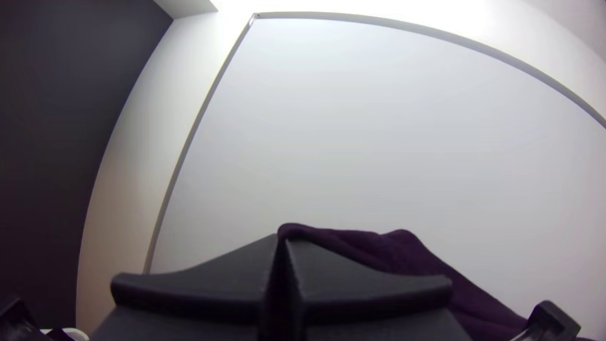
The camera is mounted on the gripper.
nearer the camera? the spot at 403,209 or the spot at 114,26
spot at 403,209
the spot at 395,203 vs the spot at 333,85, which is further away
spot at 333,85
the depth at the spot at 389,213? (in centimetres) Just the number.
46.2
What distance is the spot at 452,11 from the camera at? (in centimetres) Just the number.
49.7
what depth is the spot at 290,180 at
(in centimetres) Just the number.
52.7
